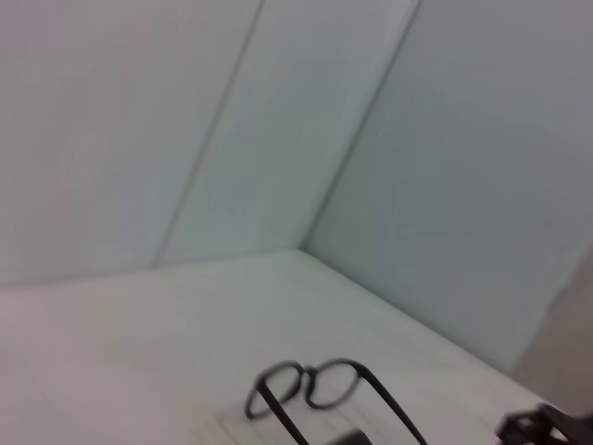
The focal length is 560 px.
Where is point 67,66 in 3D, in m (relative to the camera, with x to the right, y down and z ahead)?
(-0.165, -0.118, 0.421)

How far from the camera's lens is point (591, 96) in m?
0.782

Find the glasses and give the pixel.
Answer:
[310,389]

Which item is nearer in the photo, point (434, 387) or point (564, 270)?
point (434, 387)

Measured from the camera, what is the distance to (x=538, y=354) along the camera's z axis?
2.763 ft

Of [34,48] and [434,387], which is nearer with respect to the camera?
[34,48]

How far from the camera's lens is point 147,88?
0.499m

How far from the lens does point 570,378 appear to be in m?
0.834

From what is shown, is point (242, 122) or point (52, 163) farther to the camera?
point (242, 122)

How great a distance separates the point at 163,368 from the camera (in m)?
0.485

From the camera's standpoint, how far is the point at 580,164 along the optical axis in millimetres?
792

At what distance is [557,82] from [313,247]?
1.467 feet

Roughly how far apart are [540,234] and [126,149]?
598 millimetres

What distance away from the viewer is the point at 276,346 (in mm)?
613

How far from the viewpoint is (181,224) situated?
25.67 inches

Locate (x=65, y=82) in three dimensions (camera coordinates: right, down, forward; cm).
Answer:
(-16.8, -10.8, 42.7)

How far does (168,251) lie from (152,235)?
0.151 ft

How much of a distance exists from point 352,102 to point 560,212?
0.338 meters
